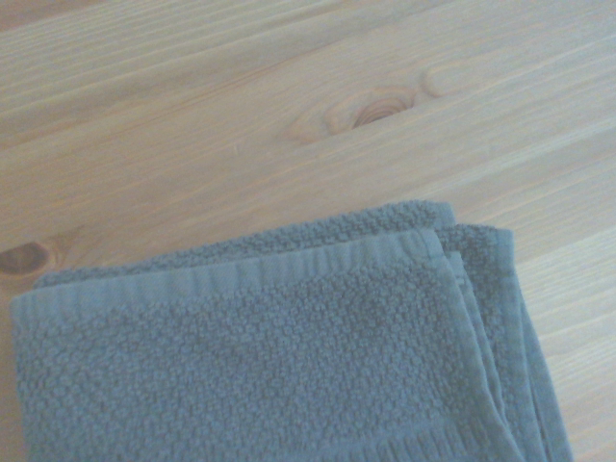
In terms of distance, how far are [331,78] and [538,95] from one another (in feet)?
0.350

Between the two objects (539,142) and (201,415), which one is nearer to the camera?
(201,415)

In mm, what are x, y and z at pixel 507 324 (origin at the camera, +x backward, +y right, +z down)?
(-265, 91, 39)

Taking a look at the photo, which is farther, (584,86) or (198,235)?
(584,86)

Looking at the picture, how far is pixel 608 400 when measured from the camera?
0.886 ft

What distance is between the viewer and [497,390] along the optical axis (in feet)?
0.822

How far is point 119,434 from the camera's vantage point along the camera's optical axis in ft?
0.758

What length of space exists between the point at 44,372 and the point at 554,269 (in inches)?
9.10

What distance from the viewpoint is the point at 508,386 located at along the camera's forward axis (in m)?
0.257

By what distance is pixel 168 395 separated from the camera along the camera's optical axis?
23.6 centimetres

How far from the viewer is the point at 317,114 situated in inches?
11.28

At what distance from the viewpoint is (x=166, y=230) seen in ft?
0.875

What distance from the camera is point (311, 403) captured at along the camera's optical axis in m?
0.240

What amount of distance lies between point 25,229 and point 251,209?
0.330ft

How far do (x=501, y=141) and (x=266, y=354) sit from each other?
0.519 ft

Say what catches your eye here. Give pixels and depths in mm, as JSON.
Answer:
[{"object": "towel", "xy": [261, 357], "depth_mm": 243}, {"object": "table", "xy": [193, 115], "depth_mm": 280}]

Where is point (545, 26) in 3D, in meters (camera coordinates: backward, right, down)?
(-0.310, 0.126, -0.112)

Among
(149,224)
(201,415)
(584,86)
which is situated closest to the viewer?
(201,415)
